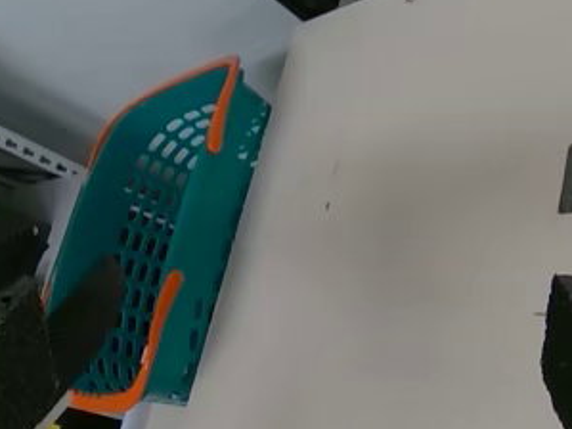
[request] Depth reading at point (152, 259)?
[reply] The depth is 959 millimeters.
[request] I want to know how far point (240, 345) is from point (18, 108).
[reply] About 960 millimeters apart.
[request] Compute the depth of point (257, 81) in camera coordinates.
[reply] Around 1002 millimeters.
